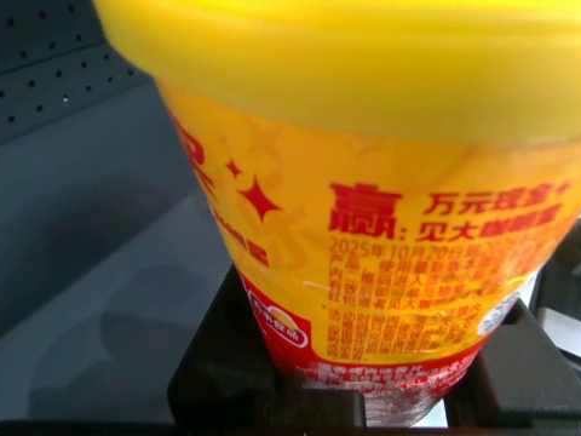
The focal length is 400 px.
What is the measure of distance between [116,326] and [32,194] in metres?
0.13

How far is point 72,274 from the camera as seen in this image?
273 millimetres

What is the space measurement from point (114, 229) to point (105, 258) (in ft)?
0.09

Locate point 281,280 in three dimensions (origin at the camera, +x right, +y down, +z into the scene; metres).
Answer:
(-0.001, 0.009, 0.055)

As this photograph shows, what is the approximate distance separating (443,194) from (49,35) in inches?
15.23

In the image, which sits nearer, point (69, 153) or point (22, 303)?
point (22, 303)

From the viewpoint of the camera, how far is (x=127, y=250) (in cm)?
29.5

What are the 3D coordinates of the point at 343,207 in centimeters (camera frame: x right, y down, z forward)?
(0.6, -0.1, 4.1)

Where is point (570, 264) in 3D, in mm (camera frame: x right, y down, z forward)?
(332, 55, 443)

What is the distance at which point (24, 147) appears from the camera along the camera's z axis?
34.3 cm

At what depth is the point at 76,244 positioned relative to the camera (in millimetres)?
290

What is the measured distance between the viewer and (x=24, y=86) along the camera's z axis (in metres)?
0.33

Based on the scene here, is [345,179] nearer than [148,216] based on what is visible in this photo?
Yes

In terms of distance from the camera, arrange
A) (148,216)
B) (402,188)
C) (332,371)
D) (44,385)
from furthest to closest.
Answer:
1. (148,216)
2. (44,385)
3. (332,371)
4. (402,188)

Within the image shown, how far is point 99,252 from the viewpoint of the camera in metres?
0.29

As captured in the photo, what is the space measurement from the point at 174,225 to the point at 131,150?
0.314 ft

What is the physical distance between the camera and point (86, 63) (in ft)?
1.22

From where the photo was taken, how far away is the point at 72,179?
12.99 inches

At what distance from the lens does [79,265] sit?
10.97 inches

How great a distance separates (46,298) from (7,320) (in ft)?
0.07

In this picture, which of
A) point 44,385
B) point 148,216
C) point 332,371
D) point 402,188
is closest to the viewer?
point 402,188
